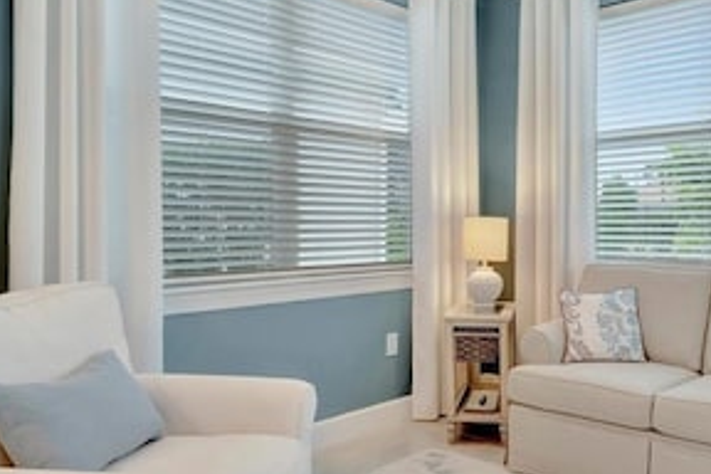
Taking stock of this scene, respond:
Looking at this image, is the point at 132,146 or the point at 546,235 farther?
the point at 546,235

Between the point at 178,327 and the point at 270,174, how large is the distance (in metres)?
0.80

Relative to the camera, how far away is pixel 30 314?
2080 mm

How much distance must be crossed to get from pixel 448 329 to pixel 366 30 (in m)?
1.65

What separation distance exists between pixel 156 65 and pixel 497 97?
6.86ft

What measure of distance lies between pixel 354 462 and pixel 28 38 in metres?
2.11

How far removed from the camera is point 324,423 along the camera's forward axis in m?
3.43

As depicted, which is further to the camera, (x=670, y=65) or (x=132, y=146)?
(x=670, y=65)

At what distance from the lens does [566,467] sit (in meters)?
2.72

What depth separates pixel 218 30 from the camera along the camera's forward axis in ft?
10.2

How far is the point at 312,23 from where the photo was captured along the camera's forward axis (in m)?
3.41

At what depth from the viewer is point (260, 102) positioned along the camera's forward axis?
3.23 m

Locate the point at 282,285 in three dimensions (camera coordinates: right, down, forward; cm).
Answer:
(-31, 22, 331)

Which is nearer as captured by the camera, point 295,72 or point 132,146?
point 132,146

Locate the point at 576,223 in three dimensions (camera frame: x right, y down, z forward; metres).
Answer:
(1.22, -0.08, 3.55)

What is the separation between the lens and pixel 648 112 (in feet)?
11.2

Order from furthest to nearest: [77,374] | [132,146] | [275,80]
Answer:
1. [275,80]
2. [132,146]
3. [77,374]

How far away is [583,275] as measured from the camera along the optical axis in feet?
11.0

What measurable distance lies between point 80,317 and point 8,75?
2.96ft

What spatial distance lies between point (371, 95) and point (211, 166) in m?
1.02

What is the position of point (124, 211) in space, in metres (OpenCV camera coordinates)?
(-0.82, -0.10, 2.72)

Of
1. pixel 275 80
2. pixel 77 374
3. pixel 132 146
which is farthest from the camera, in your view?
pixel 275 80

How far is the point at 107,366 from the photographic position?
2076mm
